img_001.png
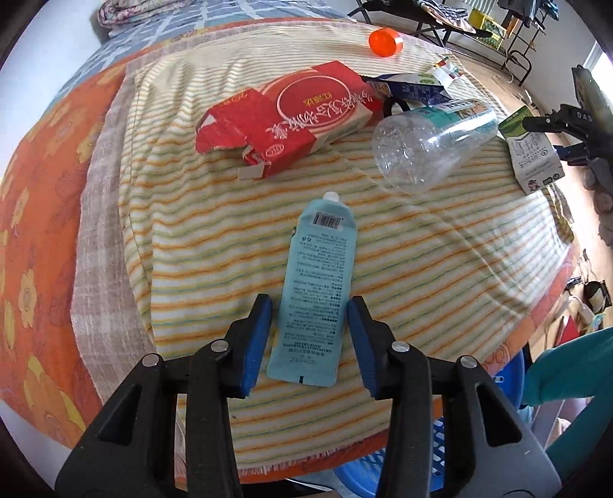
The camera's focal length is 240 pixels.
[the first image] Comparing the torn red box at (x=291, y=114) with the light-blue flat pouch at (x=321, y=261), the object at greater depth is the torn red box.
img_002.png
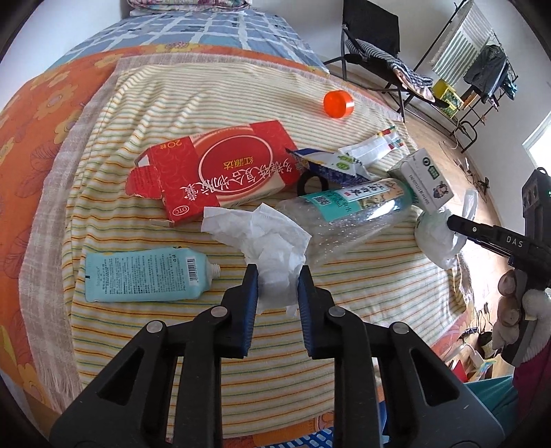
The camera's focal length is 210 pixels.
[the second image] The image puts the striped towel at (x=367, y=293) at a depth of 182 millimetres.
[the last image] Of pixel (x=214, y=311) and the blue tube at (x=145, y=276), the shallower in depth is pixel (x=214, y=311).
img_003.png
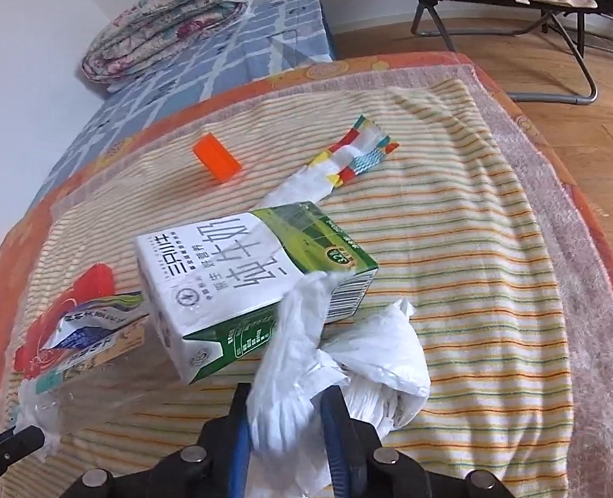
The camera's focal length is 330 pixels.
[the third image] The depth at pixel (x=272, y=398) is 100 millimetres.
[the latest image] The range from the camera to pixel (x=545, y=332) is 144 millimetres.
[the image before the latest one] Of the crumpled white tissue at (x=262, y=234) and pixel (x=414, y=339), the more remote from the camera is the crumpled white tissue at (x=262, y=234).
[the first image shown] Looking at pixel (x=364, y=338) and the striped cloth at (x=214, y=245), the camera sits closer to pixel (x=364, y=338).
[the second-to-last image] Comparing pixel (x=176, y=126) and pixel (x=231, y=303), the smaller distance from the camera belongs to pixel (x=231, y=303).
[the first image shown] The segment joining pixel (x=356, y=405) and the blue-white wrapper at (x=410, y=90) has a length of 213 millimetres.
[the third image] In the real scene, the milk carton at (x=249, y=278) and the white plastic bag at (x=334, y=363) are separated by 49 millimetres, point to point.
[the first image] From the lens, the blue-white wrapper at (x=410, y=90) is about 135 millimetres away.
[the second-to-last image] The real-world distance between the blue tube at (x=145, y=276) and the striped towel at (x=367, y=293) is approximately 190 millimetres.
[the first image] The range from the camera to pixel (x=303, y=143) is 134 millimetres.
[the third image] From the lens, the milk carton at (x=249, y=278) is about 135 millimetres away.
